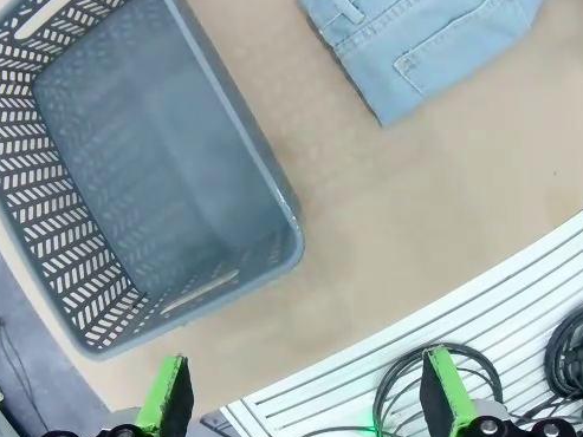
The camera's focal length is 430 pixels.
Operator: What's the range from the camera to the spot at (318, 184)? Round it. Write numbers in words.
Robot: sixteen inches
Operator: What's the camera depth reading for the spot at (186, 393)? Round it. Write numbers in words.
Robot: five inches
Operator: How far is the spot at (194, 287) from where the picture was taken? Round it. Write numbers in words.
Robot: fifteen inches
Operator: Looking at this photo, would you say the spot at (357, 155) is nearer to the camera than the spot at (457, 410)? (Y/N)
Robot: N
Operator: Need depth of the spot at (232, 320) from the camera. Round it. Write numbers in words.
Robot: seventeen inches
